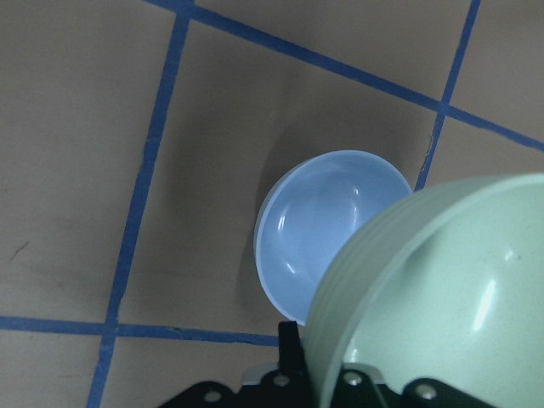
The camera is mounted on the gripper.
Question: what is distance of the green bowl located at (442, 297) to the camera
Options: 29.1 cm | 16.6 cm | 51.1 cm
Answer: 16.6 cm

Question: what is distance of the blue bowl located at (319, 238) to the camera
Options: 17.0 cm | 33.4 cm | 8.6 cm
Answer: 33.4 cm

Question: what is distance of pixel (275, 261) to the camera
Options: 31.6 cm | 3.4 cm | 15.0 cm | 7.1 cm
Answer: 31.6 cm

Question: what is distance of pixel (521, 63) to the camera
Options: 38.4 cm | 150.1 cm | 76.0 cm | 296.5 cm
Answer: 38.4 cm

Question: what is distance of pixel (427, 61) to the camera
Options: 34.8 cm | 16.1 cm
Answer: 34.8 cm

Question: what is distance of pixel (213, 64) to the camera
Options: 15.3 cm | 28.8 cm
Answer: 28.8 cm

Question: Between pixel (361, 306) and pixel (421, 102), which is at greater depth?
Options: pixel (361, 306) | pixel (421, 102)
Answer: pixel (421, 102)

Question: Checking: how far is pixel (523, 385) from my camera right now?
Options: 17.2 cm | 11.1 cm
Answer: 17.2 cm

